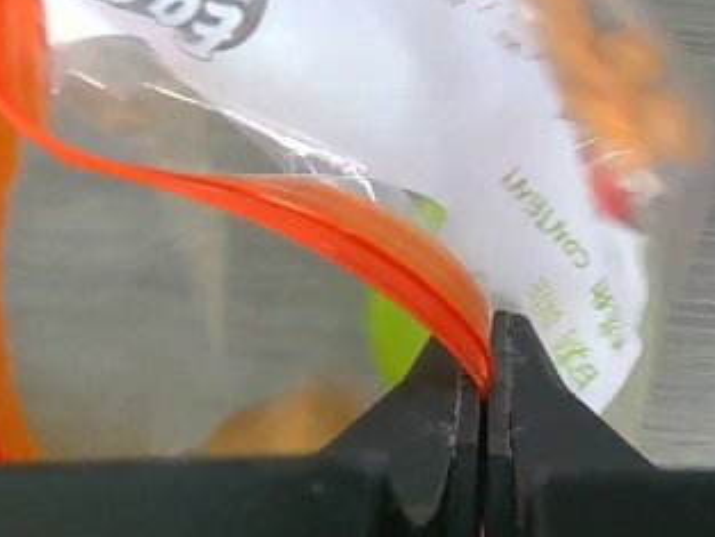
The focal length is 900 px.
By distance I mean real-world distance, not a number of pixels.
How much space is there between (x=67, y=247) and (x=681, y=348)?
0.822 feet

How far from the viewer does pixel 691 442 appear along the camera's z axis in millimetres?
335

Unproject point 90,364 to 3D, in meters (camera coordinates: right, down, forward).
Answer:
(-0.106, 0.038, 0.385)

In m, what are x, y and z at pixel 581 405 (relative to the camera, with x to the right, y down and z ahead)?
(0.025, 0.015, 0.098)

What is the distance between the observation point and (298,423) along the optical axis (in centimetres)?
36.6

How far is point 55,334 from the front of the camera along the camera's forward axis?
0.388 metres

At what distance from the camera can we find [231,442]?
14.60 inches

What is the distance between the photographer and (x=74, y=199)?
1.268 ft

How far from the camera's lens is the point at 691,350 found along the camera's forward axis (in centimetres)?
33.5

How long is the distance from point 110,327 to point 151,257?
0.033 metres

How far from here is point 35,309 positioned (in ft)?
1.277

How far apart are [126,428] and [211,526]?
1.182ft

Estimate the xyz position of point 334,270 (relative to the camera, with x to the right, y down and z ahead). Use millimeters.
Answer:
(-8, 1, 365)

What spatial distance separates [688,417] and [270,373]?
6.53 inches

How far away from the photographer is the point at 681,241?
335mm

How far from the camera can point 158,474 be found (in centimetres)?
3.7

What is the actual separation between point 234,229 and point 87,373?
8.3 cm

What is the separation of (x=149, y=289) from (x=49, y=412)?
0.212 ft
